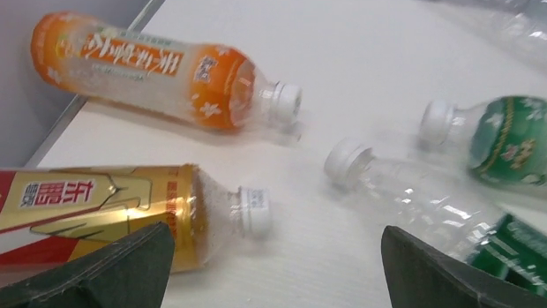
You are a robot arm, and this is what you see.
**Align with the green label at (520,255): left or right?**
Right.

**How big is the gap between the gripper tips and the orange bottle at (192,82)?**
17 centimeters.

